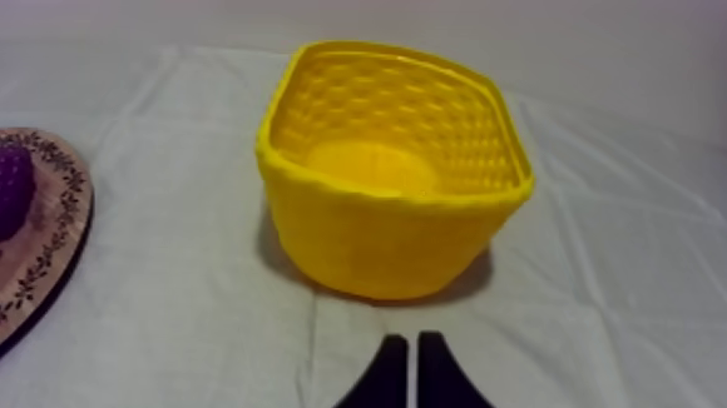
### Pushing it away from the image centre, which direction does the round wooden board at column 36, row 254 go: right or left?
A. left B. right
A

### Relative to the round wooden board at column 36, row 254, is steering to the left a move away from or toward it?
A. away from B. toward
B

